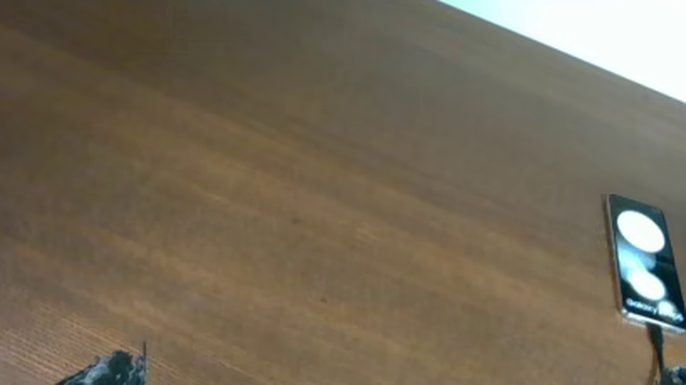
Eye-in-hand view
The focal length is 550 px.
Q1. Could you estimate how far the point at 656,191 is from the camera? [cm]
A1. 62.9

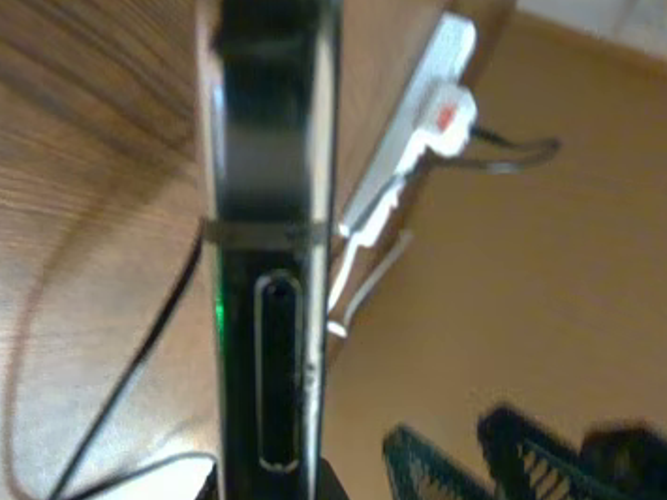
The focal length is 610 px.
Q2. Could you estimate how far the point at 395,438 is from the camera? [cm]
A2. 29.9

